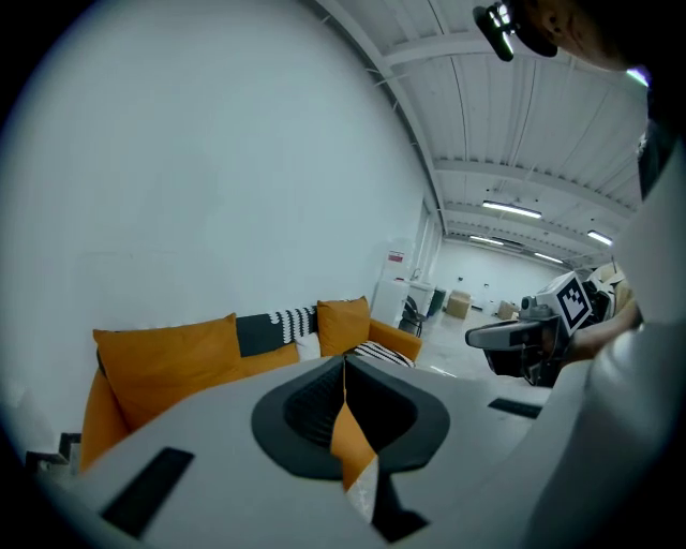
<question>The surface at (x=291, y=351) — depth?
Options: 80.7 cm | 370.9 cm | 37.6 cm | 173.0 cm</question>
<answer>80.7 cm</answer>
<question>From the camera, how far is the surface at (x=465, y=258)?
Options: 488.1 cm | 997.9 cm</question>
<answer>488.1 cm</answer>
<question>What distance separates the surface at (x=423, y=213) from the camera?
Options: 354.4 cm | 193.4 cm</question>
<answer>354.4 cm</answer>
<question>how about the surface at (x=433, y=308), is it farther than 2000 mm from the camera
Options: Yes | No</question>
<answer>Yes</answer>
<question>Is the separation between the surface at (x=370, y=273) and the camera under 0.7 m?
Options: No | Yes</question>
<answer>No</answer>
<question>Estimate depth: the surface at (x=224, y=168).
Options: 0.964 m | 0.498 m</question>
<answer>0.498 m</answer>
